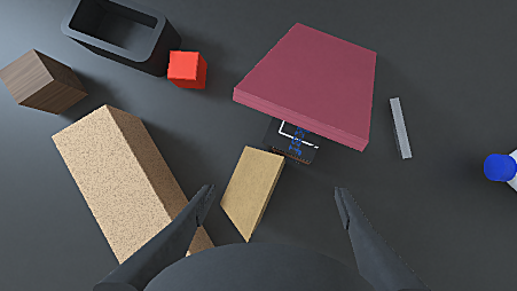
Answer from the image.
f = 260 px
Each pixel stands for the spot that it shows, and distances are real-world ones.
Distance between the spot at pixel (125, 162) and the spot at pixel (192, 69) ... 5.0 inches
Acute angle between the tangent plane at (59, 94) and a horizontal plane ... 90°
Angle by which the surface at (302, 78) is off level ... 41°
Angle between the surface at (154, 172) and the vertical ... 0°
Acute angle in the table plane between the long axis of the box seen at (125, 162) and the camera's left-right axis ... 58°
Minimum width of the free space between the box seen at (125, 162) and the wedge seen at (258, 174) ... 1.2 inches
